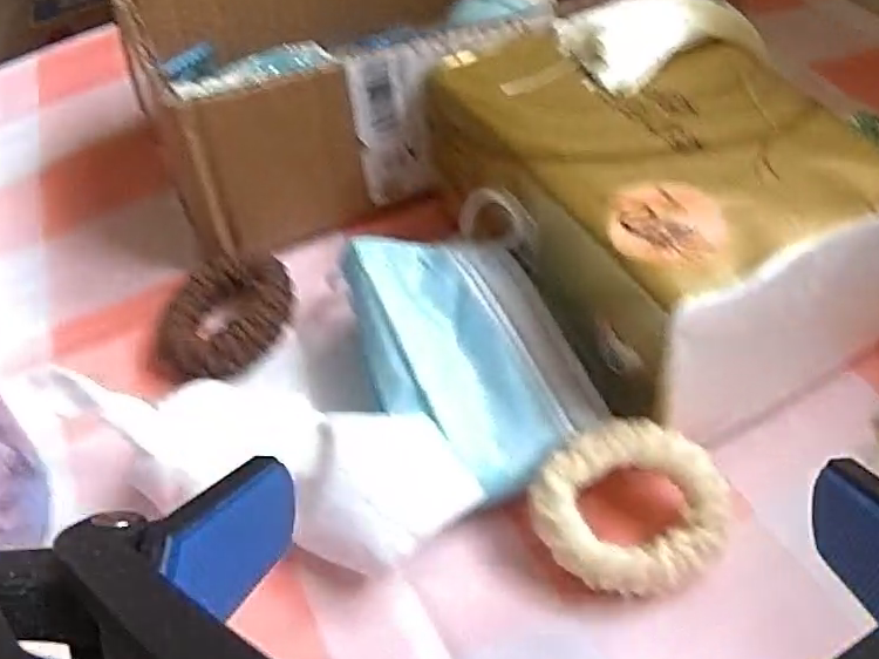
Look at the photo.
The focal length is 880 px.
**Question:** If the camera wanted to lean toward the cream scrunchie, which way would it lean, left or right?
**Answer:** right

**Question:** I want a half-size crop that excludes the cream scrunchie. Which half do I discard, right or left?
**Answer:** right

